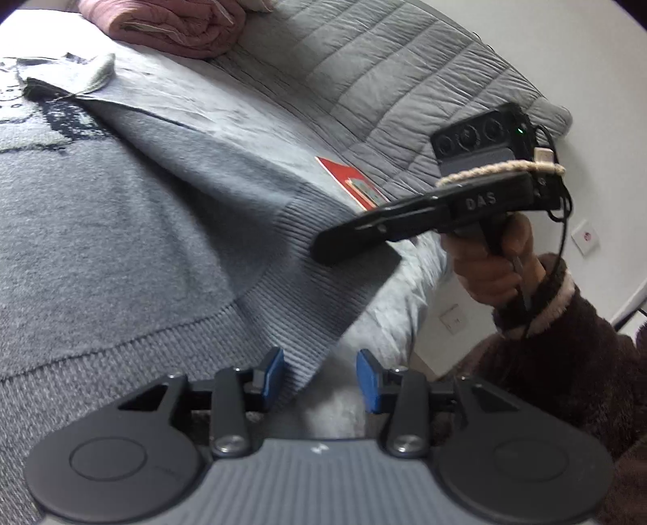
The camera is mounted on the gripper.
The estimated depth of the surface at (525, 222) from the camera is 179 millimetres.
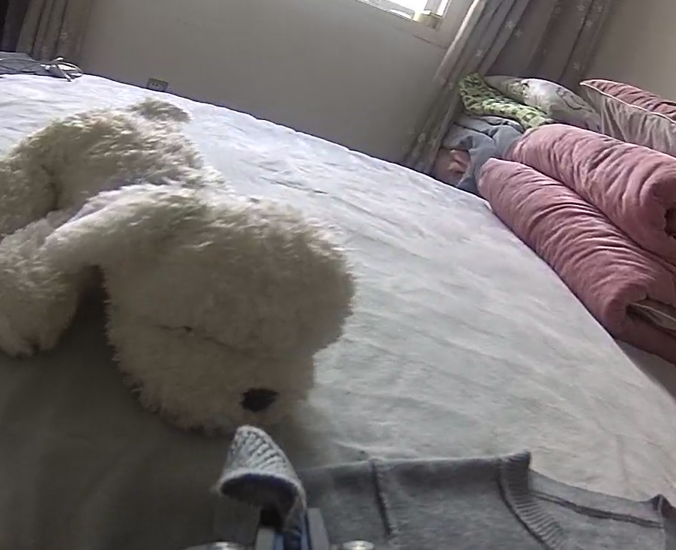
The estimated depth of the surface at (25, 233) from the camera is 273 millimetres.
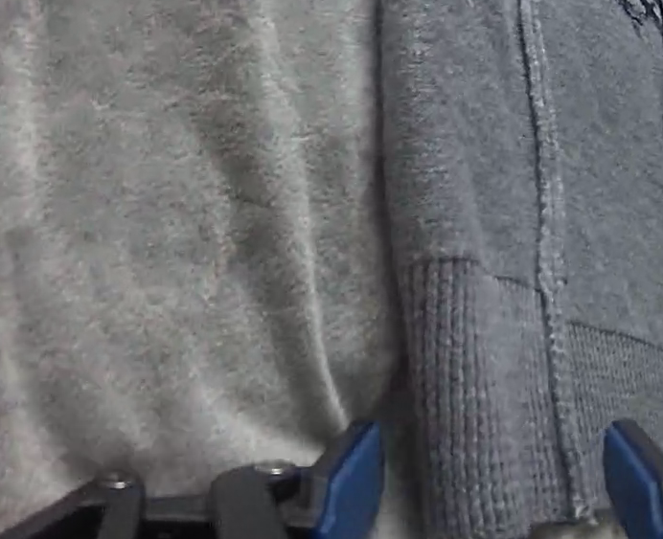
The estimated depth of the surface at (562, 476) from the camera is 182 millimetres.
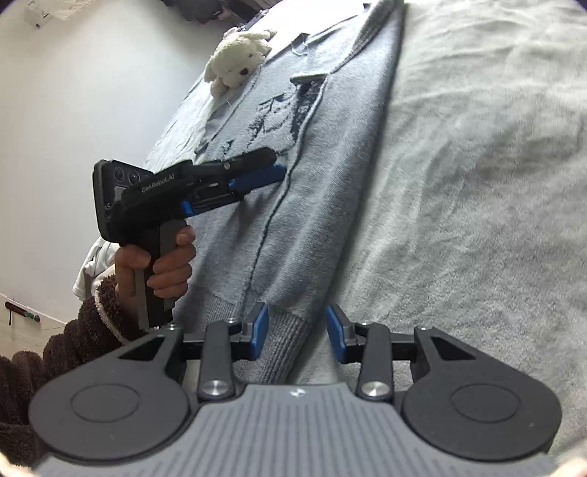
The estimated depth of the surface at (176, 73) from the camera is 1692 millimetres.
